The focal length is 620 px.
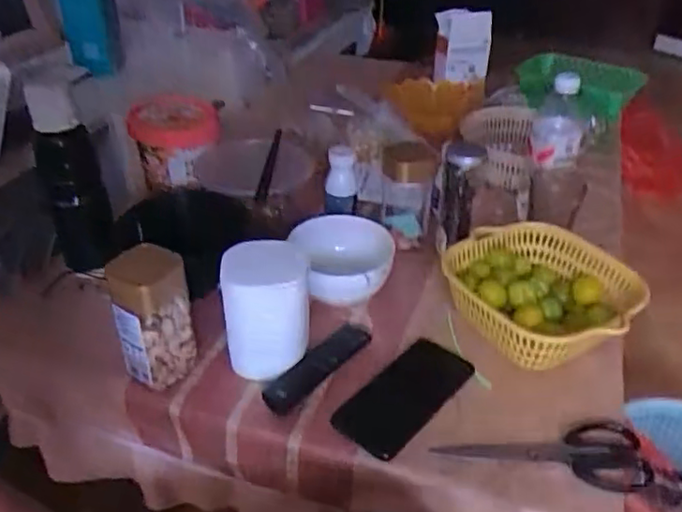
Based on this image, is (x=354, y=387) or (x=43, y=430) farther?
(x=43, y=430)

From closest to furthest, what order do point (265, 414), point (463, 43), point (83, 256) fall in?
1. point (265, 414)
2. point (83, 256)
3. point (463, 43)

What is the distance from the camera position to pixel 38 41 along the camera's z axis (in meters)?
1.172

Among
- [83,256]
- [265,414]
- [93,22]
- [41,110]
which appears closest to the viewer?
[265,414]

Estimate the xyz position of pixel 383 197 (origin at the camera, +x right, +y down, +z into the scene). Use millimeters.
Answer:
(69, -95, 1010)

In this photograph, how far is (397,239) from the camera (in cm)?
90.1

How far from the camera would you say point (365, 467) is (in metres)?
0.596

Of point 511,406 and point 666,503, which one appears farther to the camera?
point 666,503

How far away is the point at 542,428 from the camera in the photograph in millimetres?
626

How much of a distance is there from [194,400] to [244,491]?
0.126 metres

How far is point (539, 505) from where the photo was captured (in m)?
0.562

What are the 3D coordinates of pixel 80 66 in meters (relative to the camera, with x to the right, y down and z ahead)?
(-0.485, -0.352, 1.160)

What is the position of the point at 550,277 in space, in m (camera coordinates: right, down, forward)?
(0.267, 0.027, 0.797)

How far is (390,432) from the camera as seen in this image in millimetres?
617

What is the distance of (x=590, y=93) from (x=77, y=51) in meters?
1.019

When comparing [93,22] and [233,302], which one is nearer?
[233,302]

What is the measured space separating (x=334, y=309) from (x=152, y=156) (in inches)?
15.01

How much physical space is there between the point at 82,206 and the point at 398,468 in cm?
48.6

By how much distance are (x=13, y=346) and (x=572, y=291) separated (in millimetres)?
669

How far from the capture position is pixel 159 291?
600 mm

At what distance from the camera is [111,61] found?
1.123 meters

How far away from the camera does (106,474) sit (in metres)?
0.769

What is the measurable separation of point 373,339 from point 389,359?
3.4cm
